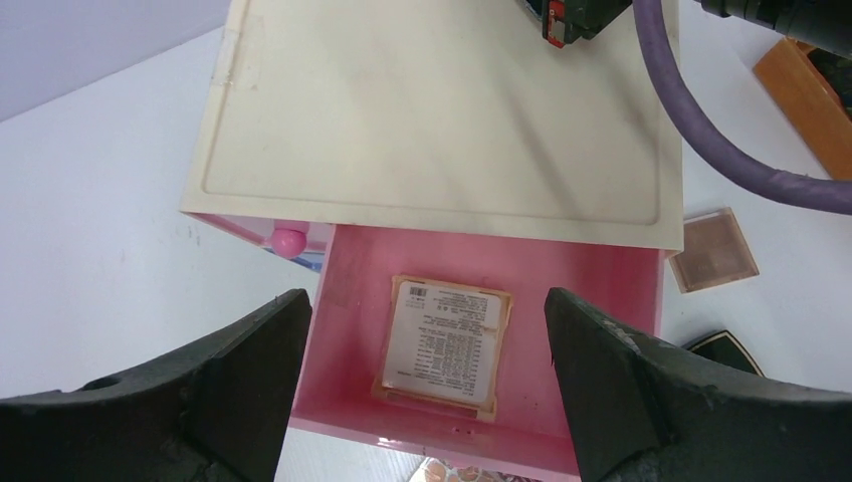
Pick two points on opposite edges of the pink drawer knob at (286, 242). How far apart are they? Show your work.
Physical size ≈ 2.0 cm
Opposite edges: (269, 238), (305, 247)
Apparent size = √((305 - 269)² + (247 - 238)²) = 37 px
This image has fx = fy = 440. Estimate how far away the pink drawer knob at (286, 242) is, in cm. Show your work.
Distance = focal length · physical size / apparent size = 440 · 2.0 / 37 = 23.8 cm
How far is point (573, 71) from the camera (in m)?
0.204
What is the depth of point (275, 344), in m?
0.114
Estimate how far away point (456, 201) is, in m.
0.194
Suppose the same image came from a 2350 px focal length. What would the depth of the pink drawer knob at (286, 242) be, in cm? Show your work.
Distance = focal length · physical size / apparent size = 2350 · 2.0 / 37 = 127.0 cm
